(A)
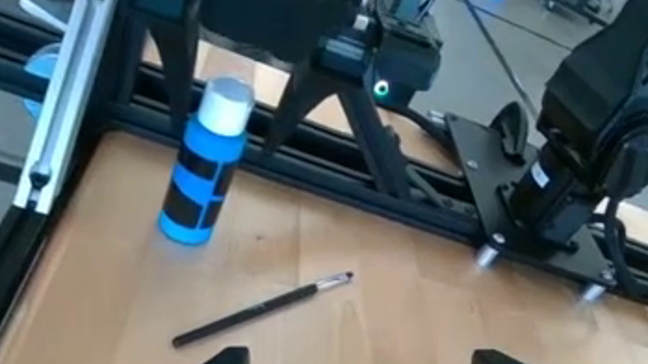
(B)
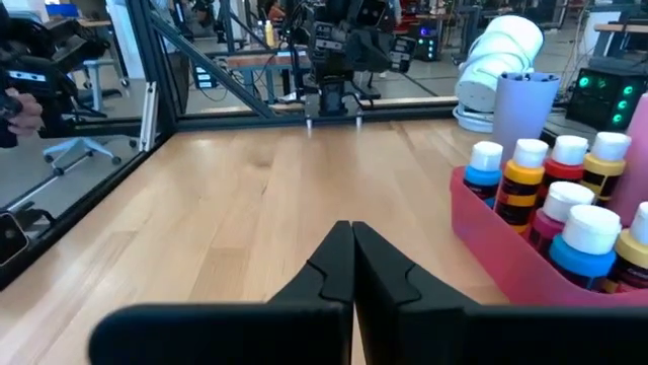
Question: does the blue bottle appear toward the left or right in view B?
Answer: right

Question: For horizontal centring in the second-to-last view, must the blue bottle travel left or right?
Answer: right

